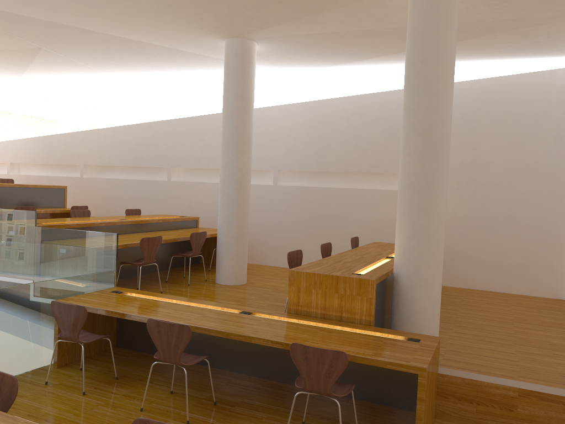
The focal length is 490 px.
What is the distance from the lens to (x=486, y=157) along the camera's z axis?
6.96 m

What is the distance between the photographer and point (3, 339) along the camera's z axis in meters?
4.00

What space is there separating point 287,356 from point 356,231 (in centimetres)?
383

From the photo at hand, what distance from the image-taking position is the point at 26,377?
4.11 meters

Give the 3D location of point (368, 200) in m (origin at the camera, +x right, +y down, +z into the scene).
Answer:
(1.35, -0.18, 7.66)

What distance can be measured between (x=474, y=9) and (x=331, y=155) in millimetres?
3405

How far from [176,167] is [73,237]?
13.4 ft

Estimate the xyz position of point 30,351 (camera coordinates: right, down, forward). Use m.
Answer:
(-2.18, 1.21, 4.22)

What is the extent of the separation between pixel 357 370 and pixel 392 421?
19.2 inches

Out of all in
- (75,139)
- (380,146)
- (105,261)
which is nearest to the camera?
(105,261)

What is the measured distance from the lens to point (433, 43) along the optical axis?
163 inches

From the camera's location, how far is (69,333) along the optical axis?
3.90 meters

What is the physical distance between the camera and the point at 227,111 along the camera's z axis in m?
6.48

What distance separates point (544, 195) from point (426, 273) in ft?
11.4

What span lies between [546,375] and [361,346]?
1.49 metres

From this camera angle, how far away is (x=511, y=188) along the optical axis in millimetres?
6838

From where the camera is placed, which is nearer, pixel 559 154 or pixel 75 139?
pixel 559 154

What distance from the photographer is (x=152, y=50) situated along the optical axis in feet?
24.6

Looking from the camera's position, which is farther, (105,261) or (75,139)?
(75,139)

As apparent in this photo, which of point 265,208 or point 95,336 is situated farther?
point 265,208

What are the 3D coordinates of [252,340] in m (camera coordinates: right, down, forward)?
(-0.22, 0.93, 3.53)

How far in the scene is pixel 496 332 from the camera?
4813mm

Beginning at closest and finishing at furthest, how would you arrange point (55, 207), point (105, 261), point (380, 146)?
point (105, 261)
point (380, 146)
point (55, 207)
